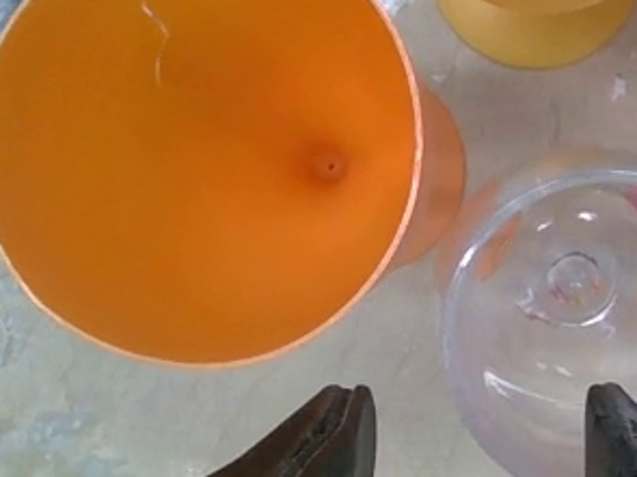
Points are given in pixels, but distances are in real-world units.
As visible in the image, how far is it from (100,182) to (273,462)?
0.395ft

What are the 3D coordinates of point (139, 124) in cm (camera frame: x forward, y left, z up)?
(22.9, 3.9, 2.6)

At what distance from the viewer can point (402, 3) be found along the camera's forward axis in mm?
332

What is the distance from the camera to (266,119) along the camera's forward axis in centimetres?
26.9

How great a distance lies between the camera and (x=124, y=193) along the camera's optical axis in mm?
222

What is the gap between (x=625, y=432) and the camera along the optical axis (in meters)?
0.11

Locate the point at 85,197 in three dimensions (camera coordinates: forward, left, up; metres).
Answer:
(0.209, 0.047, 0.009)

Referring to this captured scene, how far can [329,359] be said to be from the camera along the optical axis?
344 millimetres

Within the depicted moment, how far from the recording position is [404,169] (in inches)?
9.84

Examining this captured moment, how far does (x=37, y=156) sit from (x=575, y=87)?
0.630 ft

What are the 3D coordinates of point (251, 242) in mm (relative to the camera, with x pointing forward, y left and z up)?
(250, 16, -1)

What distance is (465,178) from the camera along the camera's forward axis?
32.7 cm

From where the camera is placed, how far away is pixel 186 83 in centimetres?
23.7

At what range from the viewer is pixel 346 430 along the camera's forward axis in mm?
121
